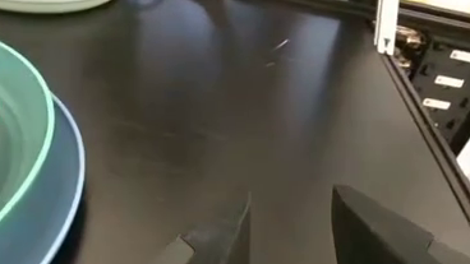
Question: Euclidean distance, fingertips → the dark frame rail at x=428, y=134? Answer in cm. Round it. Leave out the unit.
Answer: 30

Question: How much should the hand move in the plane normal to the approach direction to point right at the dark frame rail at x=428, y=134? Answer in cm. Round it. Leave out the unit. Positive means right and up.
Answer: 15, -8

